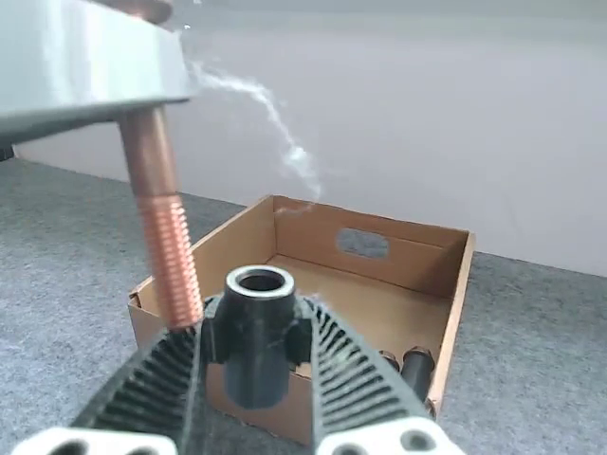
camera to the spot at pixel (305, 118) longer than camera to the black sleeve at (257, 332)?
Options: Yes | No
Yes
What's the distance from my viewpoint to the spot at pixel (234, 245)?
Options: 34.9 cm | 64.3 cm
34.9 cm
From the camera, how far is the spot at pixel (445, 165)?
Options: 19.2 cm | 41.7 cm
41.7 cm
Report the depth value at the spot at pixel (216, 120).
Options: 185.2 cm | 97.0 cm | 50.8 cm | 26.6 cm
50.8 cm
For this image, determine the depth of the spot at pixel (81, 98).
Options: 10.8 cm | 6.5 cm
6.5 cm
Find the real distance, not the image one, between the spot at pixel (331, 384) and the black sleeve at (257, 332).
2.6 cm
